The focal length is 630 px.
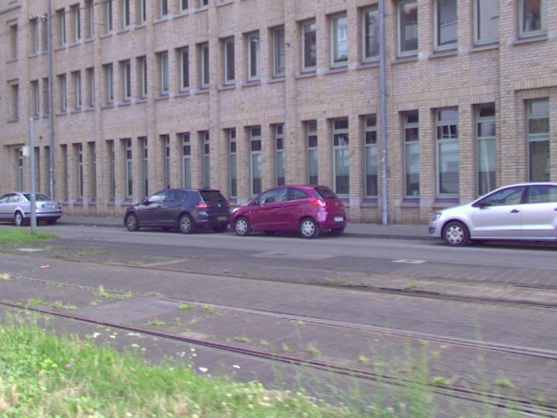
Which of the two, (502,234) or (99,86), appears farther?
(99,86)

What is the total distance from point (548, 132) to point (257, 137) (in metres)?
11.4

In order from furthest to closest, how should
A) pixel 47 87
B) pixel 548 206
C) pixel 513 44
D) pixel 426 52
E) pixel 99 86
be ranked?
pixel 47 87 > pixel 99 86 > pixel 426 52 > pixel 513 44 > pixel 548 206

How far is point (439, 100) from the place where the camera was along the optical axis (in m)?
19.7

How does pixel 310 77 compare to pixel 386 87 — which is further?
pixel 310 77

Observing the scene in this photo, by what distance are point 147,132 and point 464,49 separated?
14027mm

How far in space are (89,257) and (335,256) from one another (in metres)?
5.33

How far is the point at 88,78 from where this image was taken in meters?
30.2

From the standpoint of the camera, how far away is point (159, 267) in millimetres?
11542

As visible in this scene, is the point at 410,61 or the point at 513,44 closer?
the point at 513,44

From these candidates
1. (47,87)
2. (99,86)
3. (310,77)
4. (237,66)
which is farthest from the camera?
(47,87)

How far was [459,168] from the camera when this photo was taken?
19983mm

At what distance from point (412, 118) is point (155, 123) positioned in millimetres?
11595

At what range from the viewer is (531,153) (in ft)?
61.4

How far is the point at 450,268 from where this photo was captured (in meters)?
10.9

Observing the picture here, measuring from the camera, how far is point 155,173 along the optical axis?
2723cm

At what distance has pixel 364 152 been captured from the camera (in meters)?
21.6

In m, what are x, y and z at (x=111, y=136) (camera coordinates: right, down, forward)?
(-7.86, -3.30, 28.99)

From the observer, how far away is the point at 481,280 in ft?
32.0

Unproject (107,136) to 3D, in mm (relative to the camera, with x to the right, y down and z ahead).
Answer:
(-8080, -3314, 29143)

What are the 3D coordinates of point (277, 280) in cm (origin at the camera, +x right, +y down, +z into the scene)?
(-4, 107, 982)

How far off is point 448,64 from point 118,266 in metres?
12.3

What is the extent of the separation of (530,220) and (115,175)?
785 inches
